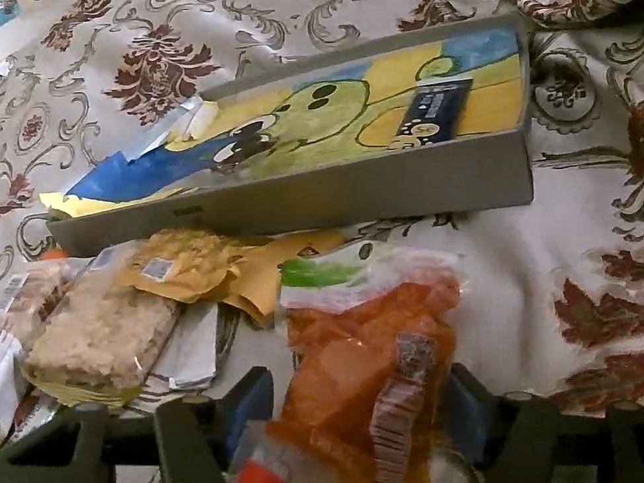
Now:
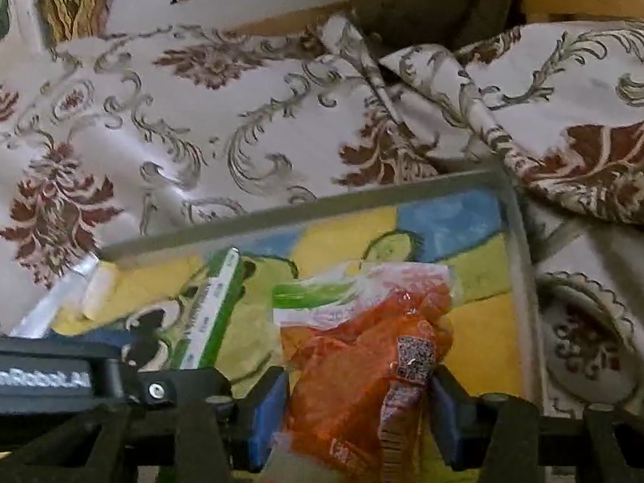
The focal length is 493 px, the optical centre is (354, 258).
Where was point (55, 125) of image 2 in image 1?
[153, 13]
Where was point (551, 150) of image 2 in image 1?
[552, 0]
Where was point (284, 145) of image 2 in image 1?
[353, 19]
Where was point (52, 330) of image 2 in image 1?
[161, 147]
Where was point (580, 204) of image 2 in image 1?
[562, 15]
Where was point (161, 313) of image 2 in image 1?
[259, 123]
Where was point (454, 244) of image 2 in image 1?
[482, 61]
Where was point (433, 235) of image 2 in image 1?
[468, 57]
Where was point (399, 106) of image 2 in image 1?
out of view
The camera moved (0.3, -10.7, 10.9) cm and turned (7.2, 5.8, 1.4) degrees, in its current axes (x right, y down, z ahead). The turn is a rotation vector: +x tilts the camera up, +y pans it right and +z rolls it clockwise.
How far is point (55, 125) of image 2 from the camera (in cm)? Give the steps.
Same point in image 1: (153, 13)
Lens distortion: too large to triangulate
Estimated depth ≈ 50.4 cm
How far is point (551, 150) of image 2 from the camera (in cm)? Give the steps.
Same point in image 1: (552, 0)
Lens distortion: too large to triangulate
Estimated depth ≈ 26.4 cm
